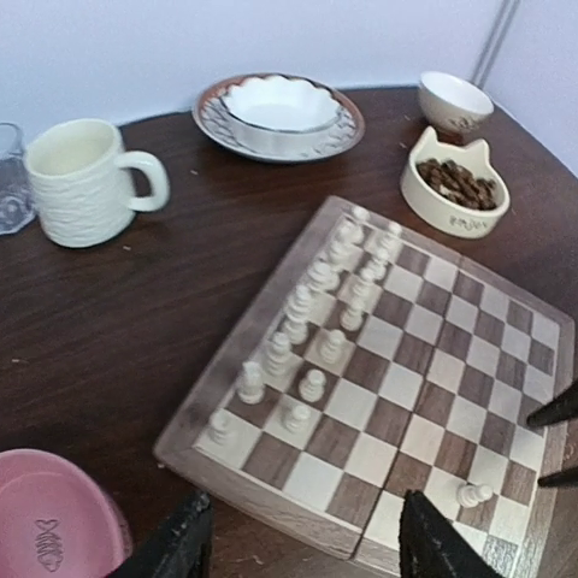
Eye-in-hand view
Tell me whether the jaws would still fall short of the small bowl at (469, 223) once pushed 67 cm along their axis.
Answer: no
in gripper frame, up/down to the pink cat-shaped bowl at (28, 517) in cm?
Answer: down 13 cm
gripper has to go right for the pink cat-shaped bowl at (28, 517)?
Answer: no
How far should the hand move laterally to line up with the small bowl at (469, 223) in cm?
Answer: right 18 cm
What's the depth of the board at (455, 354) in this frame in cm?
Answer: approx. 31 cm
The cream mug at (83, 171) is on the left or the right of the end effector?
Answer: left
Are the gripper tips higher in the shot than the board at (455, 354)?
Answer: no
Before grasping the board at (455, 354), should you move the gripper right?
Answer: yes
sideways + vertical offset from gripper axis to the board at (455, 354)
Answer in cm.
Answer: right 12 cm, down 8 cm
